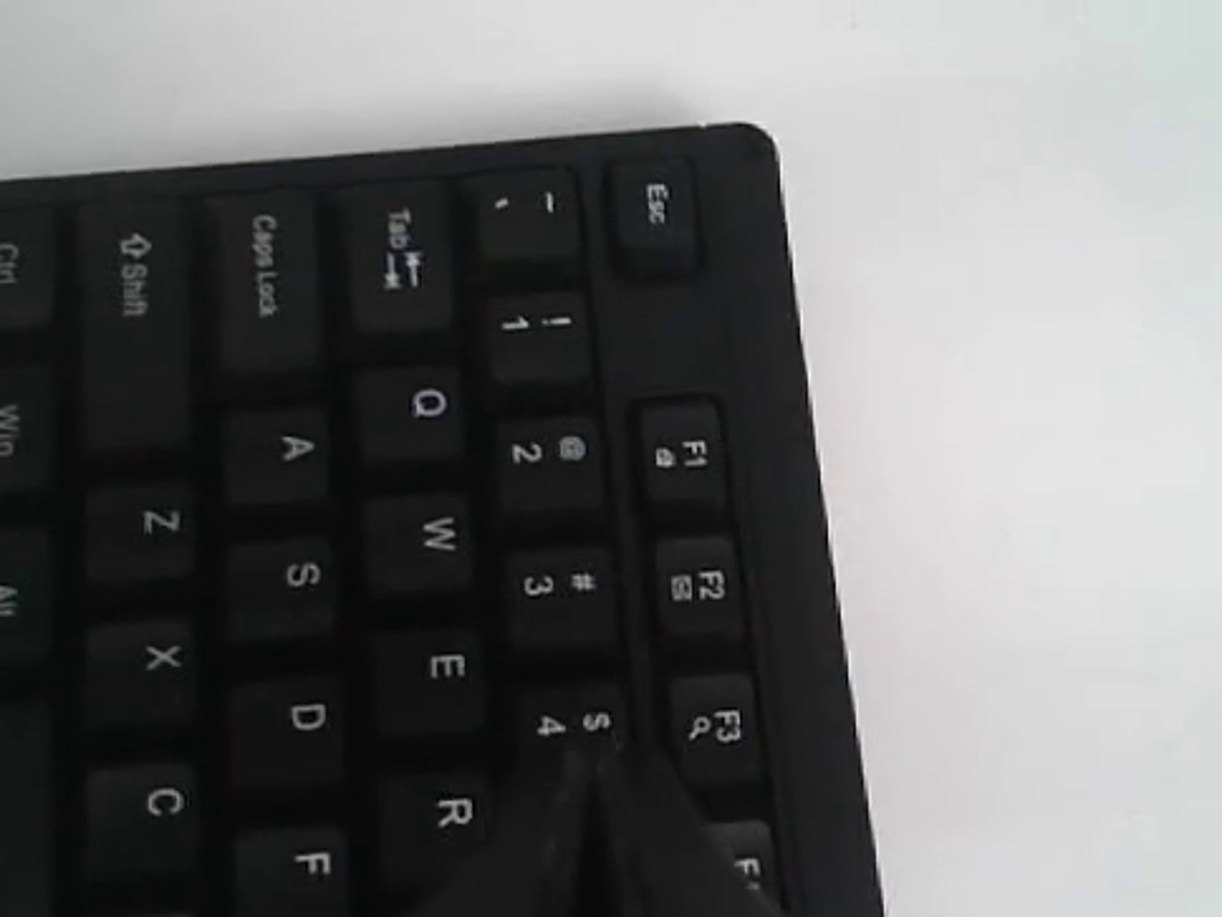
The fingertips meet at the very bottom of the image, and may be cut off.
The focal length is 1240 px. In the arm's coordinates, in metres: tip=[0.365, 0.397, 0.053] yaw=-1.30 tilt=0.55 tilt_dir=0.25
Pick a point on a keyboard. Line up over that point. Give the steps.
Keyboard: at (276, 498)
Spot straight below the gripper: (574, 877)
Offset right in the image ≈ -0.042 m
Offset up in the image ≈ 0.050 m
Image right, in the arm's axes = (cos(yaw), sin(yaw)) = (cos(-1.30), sin(-1.30)) = (0.267, -0.964)
Image up, in the arm's axes = (-sin(yaw), cos(yaw)) = (0.964, 0.267)
Move = offset right × image right + offset up × image up = -0.042 × (0.267, -0.964) + 0.050 × (0.964, 0.267) = (0.037, 0.054) m
New position = tip + move = (0.365, 0.397) + (0.037, 0.054) = (0.402, 0.451) m
Length of the move = √(0.037² + 0.054²) = 0.065 m
Lined up before moving (within 0.02 m)? 0.065 ≥ 0.02, so no
